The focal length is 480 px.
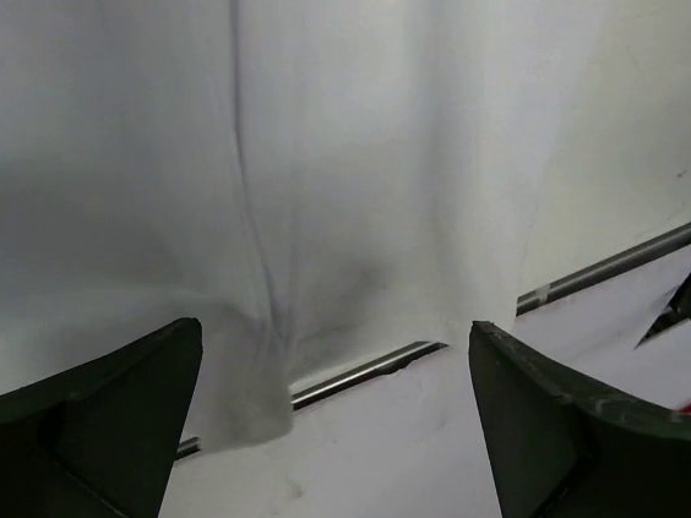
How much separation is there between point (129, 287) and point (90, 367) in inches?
2.04

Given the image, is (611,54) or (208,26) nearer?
(208,26)

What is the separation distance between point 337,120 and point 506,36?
61mm

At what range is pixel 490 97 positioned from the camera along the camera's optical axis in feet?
0.54

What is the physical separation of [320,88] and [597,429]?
109mm

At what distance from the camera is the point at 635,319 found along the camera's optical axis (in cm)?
33.2

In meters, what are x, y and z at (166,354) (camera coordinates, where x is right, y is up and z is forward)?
(-0.046, -0.025, 0.123)

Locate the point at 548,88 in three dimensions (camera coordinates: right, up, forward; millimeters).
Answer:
(73, 61, 174)

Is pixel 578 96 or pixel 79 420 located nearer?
pixel 79 420

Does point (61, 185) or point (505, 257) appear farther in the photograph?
point (505, 257)

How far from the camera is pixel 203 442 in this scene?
0.21 m

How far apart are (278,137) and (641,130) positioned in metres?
0.17

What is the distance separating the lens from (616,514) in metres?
0.07

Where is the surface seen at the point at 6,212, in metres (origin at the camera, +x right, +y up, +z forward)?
(-0.086, 0.012, 0.122)

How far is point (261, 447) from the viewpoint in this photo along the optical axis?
0.23 metres

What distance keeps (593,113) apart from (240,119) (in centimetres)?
14.2

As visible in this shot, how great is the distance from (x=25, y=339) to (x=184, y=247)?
0.06 m

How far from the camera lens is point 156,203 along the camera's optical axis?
0.14 metres

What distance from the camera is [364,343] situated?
219 mm

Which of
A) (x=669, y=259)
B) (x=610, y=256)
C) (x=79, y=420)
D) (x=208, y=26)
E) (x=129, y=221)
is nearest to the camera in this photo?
(x=79, y=420)

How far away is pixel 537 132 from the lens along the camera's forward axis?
0.606ft

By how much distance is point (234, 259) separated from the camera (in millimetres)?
160

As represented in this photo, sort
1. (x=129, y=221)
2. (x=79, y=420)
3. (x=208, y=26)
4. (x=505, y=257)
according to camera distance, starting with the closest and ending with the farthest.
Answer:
(x=79, y=420) → (x=208, y=26) → (x=129, y=221) → (x=505, y=257)
